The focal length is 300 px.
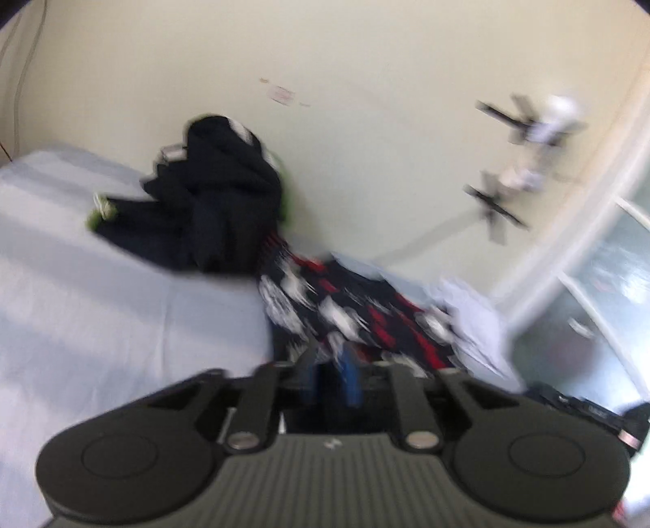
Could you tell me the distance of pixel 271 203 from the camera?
14.90 inches

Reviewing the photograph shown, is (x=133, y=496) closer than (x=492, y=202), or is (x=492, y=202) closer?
(x=133, y=496)

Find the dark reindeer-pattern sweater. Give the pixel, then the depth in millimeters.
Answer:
(358, 313), 400 millimeters

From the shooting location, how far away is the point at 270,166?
1.281 feet

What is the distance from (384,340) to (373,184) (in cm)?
30.2

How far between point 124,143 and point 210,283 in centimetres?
32.8

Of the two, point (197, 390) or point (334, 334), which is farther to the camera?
point (334, 334)

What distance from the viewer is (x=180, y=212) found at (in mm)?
363

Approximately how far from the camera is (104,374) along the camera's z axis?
0.619 feet

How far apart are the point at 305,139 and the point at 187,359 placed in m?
0.39

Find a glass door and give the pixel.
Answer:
(609, 284)

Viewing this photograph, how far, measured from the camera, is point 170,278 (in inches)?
11.78

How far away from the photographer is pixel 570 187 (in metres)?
0.58

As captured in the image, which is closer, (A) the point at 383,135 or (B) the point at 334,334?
(B) the point at 334,334

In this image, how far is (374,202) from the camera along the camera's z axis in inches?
22.26

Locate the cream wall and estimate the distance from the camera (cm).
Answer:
[366,122], 46.3 cm

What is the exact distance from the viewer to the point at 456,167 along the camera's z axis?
1.764 ft

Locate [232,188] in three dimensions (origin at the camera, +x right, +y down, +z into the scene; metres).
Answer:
(-0.126, -0.118, 0.360)

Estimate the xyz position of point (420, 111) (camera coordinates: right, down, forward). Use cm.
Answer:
(15.4, -29.7, 45.8)

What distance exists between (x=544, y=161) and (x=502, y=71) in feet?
0.72
